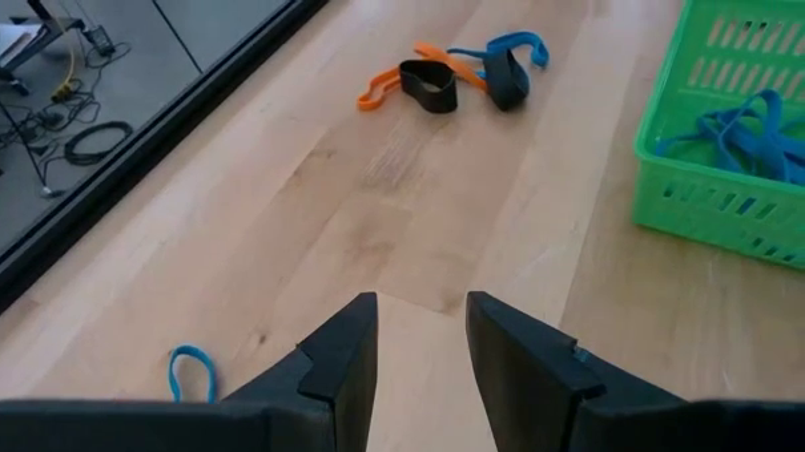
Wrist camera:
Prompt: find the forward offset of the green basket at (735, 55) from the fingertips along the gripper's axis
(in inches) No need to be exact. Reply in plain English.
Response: The axial distance from the jaws to the green basket at (735, 55) is 7 in.

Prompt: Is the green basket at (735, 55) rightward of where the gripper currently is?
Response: Yes.

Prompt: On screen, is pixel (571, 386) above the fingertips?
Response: No.

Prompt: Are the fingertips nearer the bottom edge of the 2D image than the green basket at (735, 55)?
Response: Yes.

